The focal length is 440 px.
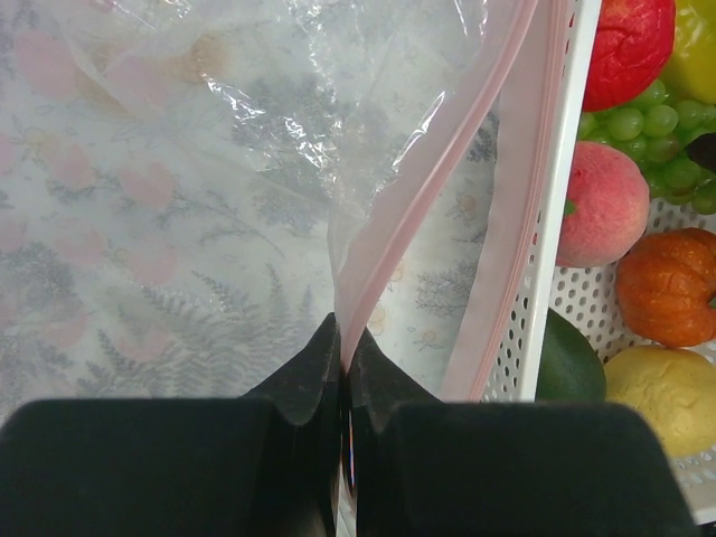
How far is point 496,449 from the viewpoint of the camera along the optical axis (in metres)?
0.031

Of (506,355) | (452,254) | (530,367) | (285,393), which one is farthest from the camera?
(452,254)

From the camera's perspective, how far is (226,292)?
10.37 inches

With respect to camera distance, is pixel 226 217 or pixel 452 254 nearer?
pixel 226 217

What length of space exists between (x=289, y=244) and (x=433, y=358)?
129mm

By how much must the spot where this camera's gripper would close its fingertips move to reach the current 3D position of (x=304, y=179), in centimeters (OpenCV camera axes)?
(-2.5, -7.3, 10.9)

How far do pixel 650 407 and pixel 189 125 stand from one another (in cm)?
33.2

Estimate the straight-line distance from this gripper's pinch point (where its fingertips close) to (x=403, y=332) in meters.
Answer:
0.154

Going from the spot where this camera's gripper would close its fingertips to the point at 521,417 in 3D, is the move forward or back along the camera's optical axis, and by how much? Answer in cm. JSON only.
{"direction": "back", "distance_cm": 11.7}

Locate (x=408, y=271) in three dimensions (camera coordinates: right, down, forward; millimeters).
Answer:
(39, -1, 287)

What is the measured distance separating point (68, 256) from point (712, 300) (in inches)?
15.34

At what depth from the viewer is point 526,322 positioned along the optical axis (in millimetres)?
219

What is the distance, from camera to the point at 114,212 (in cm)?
23.9

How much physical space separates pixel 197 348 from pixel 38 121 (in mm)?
147

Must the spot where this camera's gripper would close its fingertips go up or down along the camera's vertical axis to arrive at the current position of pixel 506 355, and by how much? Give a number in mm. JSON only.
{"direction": "down", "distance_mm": 29}

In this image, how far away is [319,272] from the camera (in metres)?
0.274

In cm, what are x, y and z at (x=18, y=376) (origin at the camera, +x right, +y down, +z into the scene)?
(-18.9, 5.9, 24.7)

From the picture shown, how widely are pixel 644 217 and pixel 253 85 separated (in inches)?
8.81

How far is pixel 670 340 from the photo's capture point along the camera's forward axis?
0.290 metres

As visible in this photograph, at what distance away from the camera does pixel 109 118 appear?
0.228 metres

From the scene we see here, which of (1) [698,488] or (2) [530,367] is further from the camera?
(1) [698,488]

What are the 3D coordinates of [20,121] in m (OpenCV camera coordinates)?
(-0.166, -0.077, 0.219)

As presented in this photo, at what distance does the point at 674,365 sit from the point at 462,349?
5.55 inches

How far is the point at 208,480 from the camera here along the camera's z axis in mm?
29

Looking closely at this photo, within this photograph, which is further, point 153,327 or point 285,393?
point 153,327

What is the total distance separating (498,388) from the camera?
0.257 m

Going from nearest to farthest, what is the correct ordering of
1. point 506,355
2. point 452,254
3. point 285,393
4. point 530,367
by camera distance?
1. point 285,393
2. point 530,367
3. point 506,355
4. point 452,254
